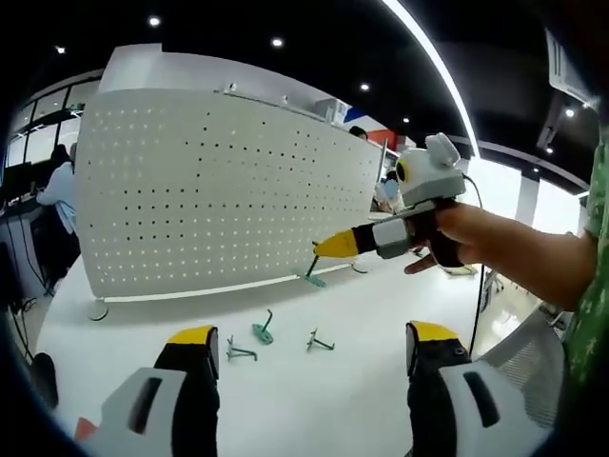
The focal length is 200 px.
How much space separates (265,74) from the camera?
2259 mm

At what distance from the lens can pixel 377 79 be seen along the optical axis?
252.3cm

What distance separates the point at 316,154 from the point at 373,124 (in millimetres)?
4465

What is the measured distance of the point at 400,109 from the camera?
3.43 meters

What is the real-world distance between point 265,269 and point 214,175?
0.23 meters

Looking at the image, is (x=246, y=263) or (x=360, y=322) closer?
(x=360, y=322)

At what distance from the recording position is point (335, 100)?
2538 millimetres

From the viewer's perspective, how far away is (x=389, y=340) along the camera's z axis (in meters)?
0.32

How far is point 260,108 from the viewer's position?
0.30 m

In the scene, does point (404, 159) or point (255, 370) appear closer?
point (404, 159)

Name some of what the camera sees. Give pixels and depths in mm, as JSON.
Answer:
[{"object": "upright pegboard", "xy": [228, 181], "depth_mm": 322}, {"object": "white table", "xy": [314, 401], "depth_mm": 191}]

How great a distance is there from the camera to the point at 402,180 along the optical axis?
0.21 meters

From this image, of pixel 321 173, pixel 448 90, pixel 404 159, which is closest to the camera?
pixel 404 159

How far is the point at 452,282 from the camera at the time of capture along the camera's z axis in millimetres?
604

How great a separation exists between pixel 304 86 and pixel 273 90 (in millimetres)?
591

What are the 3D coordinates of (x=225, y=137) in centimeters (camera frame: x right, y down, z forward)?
(-14.0, -16.1, 29.0)

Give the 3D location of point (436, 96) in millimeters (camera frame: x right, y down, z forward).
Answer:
(2269, -2454, 2436)

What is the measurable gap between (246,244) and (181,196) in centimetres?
16.0
